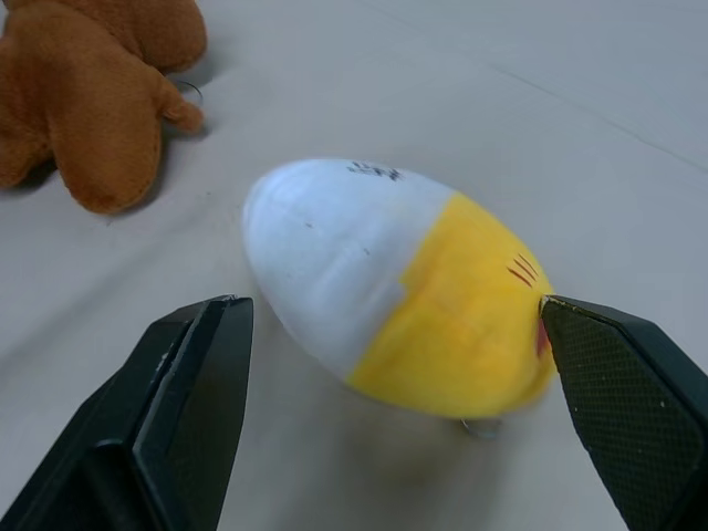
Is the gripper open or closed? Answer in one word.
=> Open
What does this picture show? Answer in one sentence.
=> It shows a gripper's black jaws on either side of a white and yellow egg-shaped plush toy, with a brown plush toy partly in view nearby on a pale surface.
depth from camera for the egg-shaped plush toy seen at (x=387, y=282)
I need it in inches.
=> 3.9
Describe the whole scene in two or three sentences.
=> A white and yellow egg-shaped plush toy lies on a pale grey surface, between the two black jaws of a gripper. Part of a brown plush toy is visible in the upper left corner. The rest of the surface is mostly bare.
